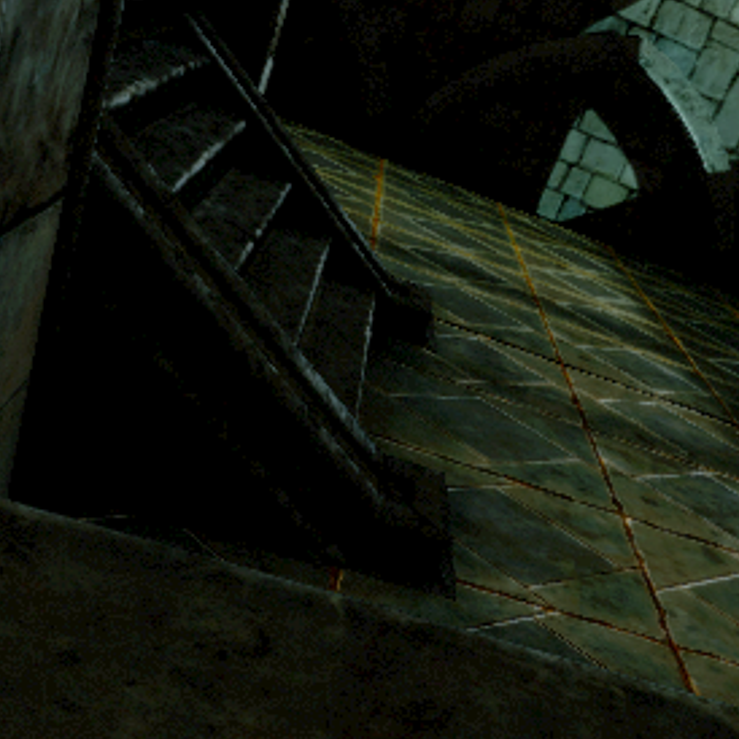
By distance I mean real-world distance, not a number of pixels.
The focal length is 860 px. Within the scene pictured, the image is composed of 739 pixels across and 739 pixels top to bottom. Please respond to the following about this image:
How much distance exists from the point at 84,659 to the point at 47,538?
0.25m

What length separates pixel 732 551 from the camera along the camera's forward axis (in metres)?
4.25

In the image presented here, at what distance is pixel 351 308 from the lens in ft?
15.8

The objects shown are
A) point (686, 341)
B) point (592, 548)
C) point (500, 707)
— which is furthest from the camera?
point (686, 341)

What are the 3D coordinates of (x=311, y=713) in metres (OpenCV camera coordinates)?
(-0.08, 0.49, 1.20)

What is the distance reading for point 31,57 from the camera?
1843mm

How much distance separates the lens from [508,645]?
147cm

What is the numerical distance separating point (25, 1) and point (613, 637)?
281 centimetres

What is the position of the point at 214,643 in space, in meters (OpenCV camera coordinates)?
(-0.22, 0.41, 1.26)

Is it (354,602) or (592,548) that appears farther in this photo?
(592,548)

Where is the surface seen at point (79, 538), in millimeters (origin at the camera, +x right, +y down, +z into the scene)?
(-446, 270, 1368)

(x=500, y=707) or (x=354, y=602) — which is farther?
(x=354, y=602)

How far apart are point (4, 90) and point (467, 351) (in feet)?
13.0

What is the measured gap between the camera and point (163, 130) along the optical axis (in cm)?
397

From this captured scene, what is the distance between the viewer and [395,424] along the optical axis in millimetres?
4226

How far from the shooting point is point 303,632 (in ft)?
4.39

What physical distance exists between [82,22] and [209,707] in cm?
161

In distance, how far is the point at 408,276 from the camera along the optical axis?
21.1 ft

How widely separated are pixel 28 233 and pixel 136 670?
1327 mm

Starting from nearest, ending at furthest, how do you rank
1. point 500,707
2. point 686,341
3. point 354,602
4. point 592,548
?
point 500,707, point 354,602, point 592,548, point 686,341

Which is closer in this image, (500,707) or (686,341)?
(500,707)

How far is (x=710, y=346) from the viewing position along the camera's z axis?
7784 millimetres

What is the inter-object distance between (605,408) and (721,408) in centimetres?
141
